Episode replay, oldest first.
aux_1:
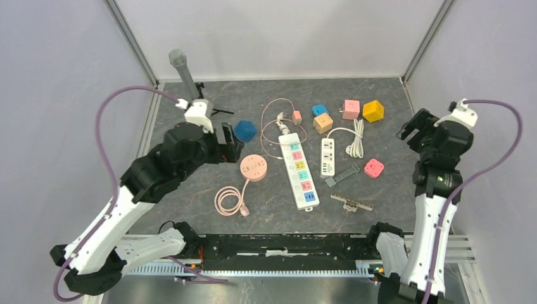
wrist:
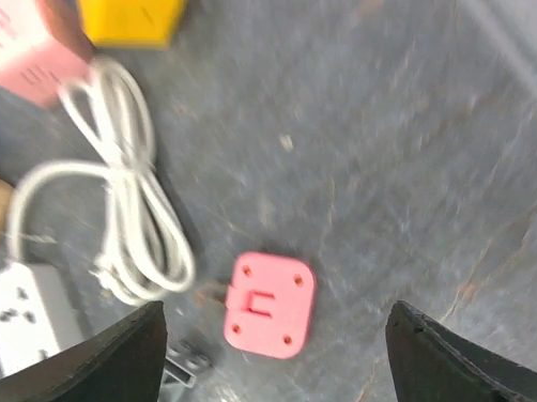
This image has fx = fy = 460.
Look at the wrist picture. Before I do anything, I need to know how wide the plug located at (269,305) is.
About 5.9 cm.
